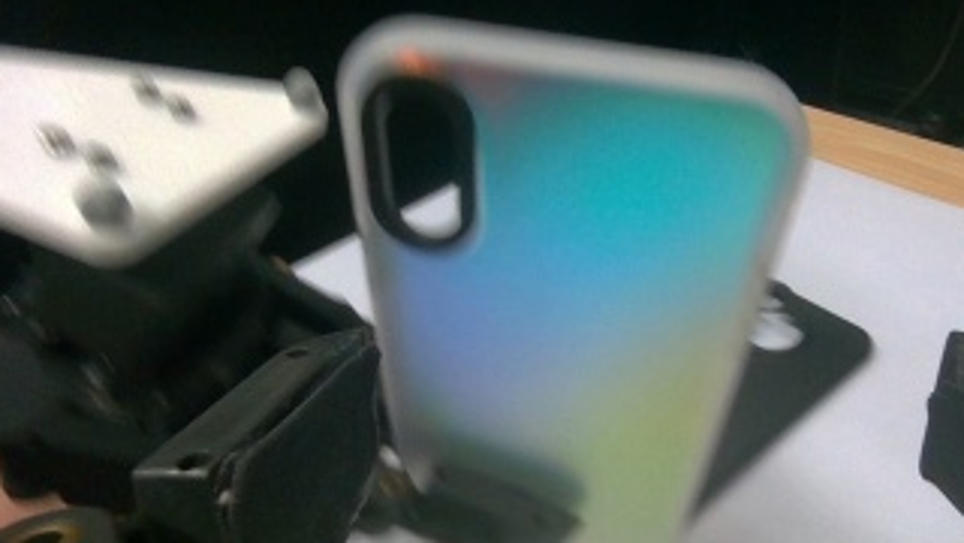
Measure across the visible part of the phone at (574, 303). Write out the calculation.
True size ≈ 6.9 cm
Edges: (369, 274), (747, 329)
Size in pixels = √((747 - 369)² + (329 - 274)²) = 382 px
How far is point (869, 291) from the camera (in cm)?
36.6
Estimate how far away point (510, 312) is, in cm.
12.2
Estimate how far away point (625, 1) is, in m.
1.394
